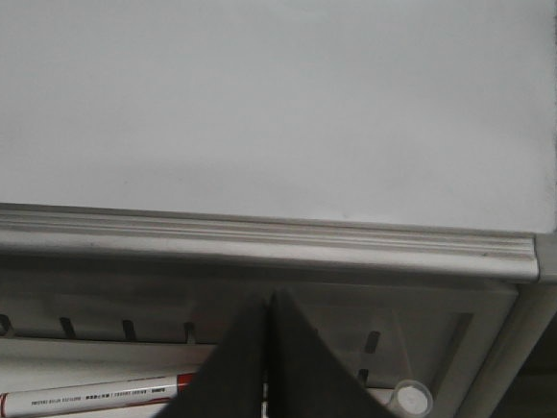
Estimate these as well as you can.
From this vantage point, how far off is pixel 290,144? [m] about 0.207 meters
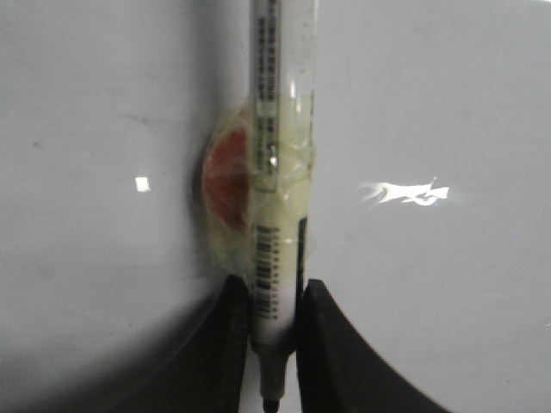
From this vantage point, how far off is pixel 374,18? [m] about 0.118 meters
